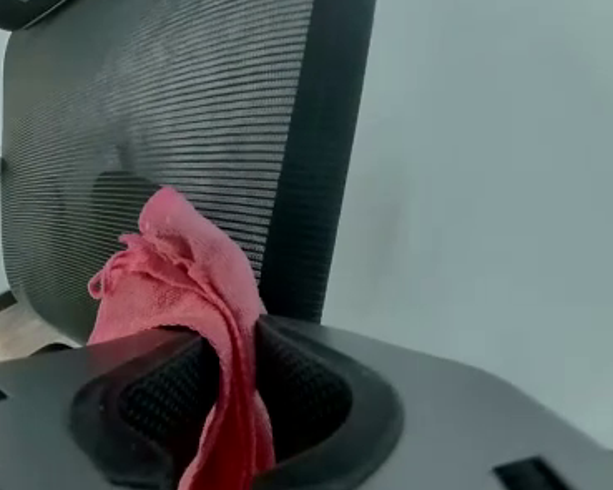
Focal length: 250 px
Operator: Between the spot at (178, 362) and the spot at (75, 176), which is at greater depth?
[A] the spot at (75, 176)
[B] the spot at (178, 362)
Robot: [A] the spot at (75, 176)
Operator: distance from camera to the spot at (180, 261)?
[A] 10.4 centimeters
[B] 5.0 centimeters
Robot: [A] 10.4 centimeters
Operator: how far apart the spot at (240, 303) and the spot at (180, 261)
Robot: 3.3 centimeters
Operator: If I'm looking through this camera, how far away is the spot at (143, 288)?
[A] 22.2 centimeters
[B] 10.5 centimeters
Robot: [B] 10.5 centimeters
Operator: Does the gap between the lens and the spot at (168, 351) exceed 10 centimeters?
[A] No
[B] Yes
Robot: [A] No
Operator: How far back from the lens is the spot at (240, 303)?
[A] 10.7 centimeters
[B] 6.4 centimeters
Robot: [A] 10.7 centimeters
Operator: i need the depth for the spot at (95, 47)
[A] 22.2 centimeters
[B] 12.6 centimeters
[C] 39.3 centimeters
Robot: [B] 12.6 centimeters
